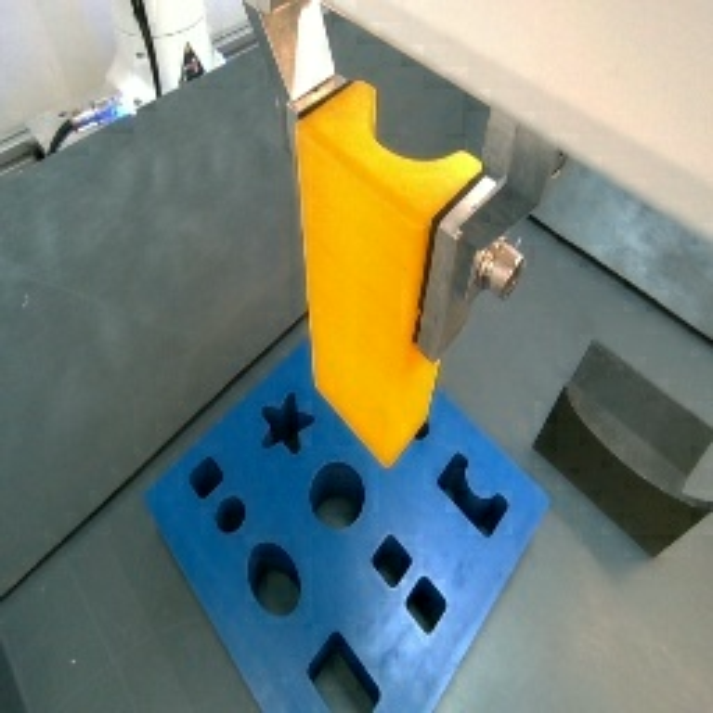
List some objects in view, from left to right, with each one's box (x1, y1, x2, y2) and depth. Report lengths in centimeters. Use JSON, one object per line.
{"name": "blue shape sorting board", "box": [148, 345, 546, 713], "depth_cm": 32.0}
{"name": "dark gray curved block", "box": [535, 343, 713, 554], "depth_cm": 42.6}

